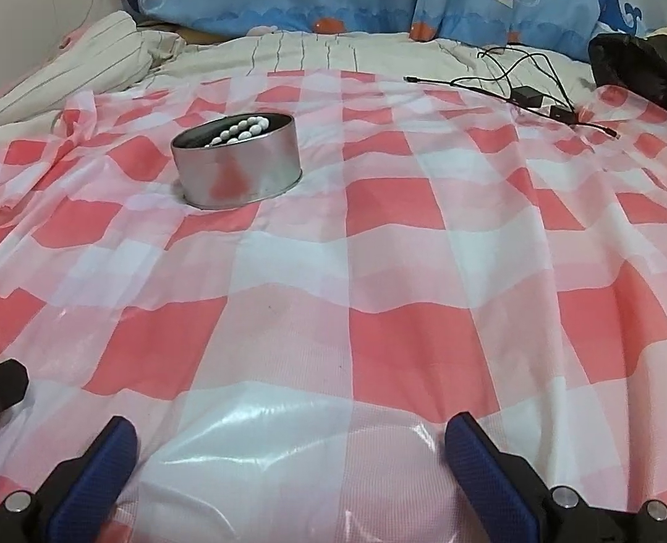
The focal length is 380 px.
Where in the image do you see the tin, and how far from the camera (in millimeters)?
(237, 167), 253 millimeters

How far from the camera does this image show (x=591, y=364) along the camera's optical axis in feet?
0.402

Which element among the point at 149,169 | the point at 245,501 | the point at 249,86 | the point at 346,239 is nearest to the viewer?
the point at 245,501

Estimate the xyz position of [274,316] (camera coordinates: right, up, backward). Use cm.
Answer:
(-2.5, -1.9, -15.8)

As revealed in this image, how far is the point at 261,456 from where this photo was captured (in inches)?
4.07

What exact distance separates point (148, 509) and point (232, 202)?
21.5 cm

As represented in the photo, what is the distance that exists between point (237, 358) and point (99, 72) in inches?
31.62

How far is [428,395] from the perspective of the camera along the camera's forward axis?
0.125m

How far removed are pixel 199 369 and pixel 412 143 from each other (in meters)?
0.252

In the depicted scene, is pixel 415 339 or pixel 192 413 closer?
pixel 192 413

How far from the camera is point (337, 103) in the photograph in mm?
439

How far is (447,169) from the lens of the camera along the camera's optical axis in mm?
257

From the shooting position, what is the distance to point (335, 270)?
0.603 ft

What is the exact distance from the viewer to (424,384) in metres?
0.129

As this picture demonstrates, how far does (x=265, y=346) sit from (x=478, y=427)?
0.084 metres

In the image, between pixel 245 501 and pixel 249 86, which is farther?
pixel 249 86

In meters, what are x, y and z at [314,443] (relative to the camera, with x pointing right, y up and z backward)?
(-0.005, -0.052, -0.108)

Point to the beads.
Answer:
(240, 129)

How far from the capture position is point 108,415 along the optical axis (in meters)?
0.115
